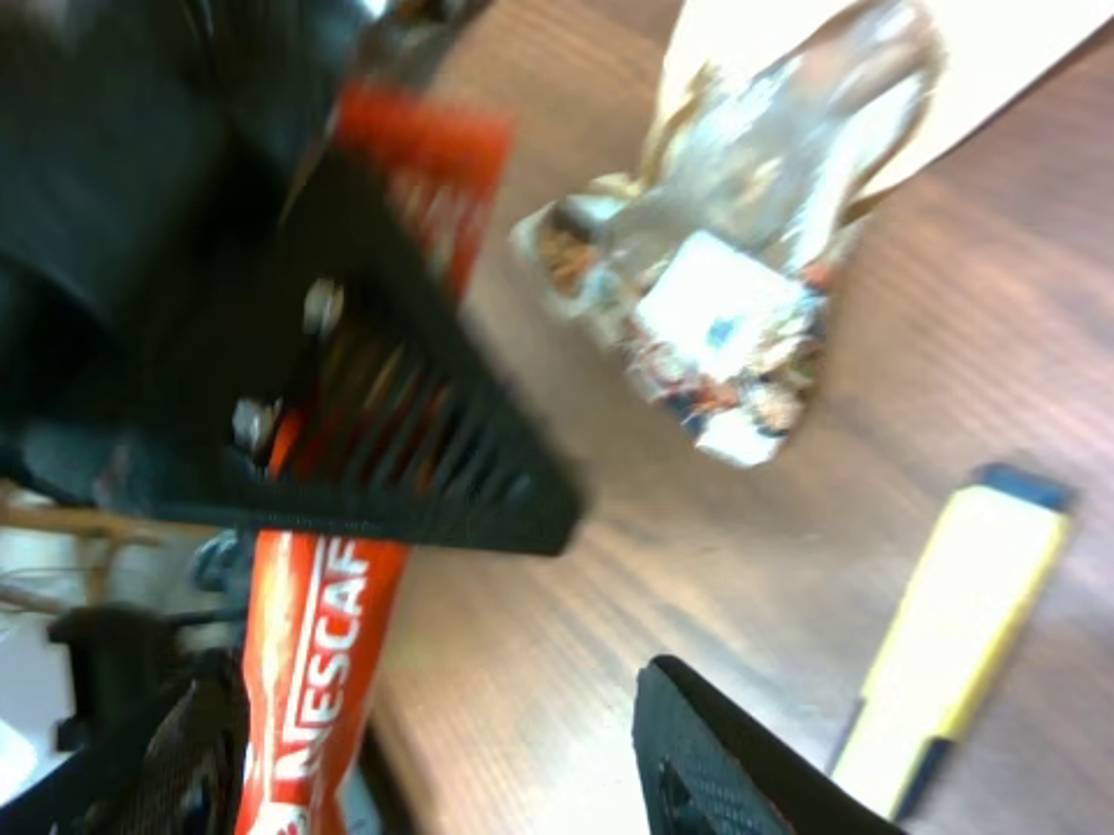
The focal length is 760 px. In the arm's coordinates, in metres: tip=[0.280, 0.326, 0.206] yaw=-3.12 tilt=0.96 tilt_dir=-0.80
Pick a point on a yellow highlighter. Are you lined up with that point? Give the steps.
Yellow highlighter: pixel (999, 534)
Where the gripper would land, going straight down: (893, 624)
Offset right in the image ≈ 0.031 m
Offset up in the image ≈ 0.027 m
Image right, in the arm's axes = (cos(yaw), sin(yaw)) = (cos(-3.12), sin(-3.12)) = (-1.000, -0.022)
Image up, in the arm's axes = (-sin(yaw), cos(yaw)) = (0.022, -1.000)
Move = offset right * image right + offset up * image up = 0.031 * (-1.000, -0.022) + 0.027 * (0.022, -1.000) = (-0.030, -0.028) m
Goal = tip + move = (0.280, 0.326) + (-0.030, -0.028) = (0.250, 0.298) m
Distance to move = sqrt((-0.030)^2 + (-0.028)^2) = 0.041 m
Lined up (within 0.02 m)? 0.041 >= 0.02, so no
